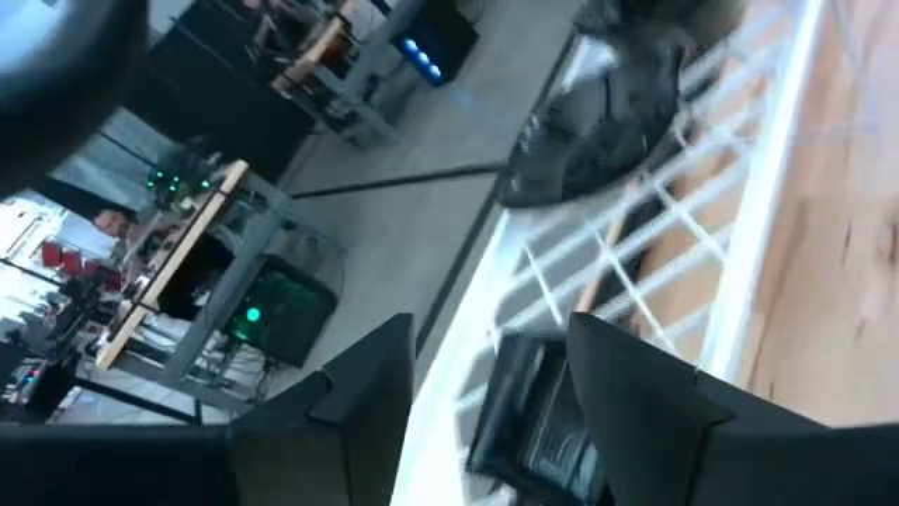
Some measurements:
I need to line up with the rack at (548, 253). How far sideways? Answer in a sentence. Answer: Centering the tool tip on the rack at (548, 253) calls for a sideways translation of 4.2 cm right.
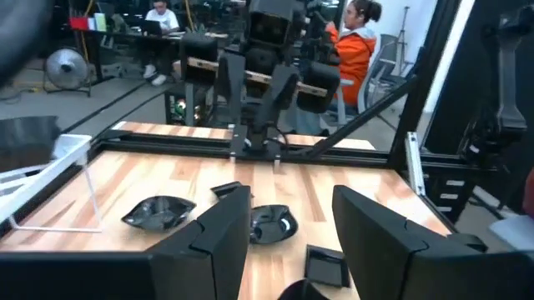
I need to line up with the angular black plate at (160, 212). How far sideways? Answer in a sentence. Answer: Centering the tool tip on the angular black plate at (160, 212) calls for a sideways translation of 18.4 cm left.
